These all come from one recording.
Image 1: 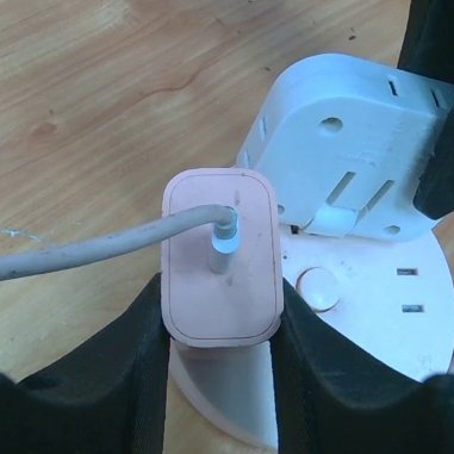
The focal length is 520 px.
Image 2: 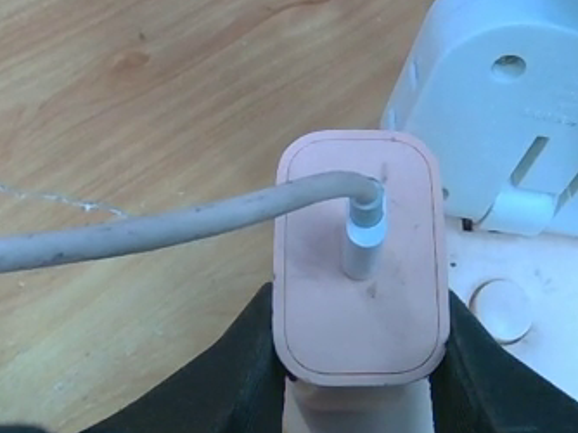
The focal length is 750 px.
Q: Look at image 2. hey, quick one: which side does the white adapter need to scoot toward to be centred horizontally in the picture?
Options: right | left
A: left
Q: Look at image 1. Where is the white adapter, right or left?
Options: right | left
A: right
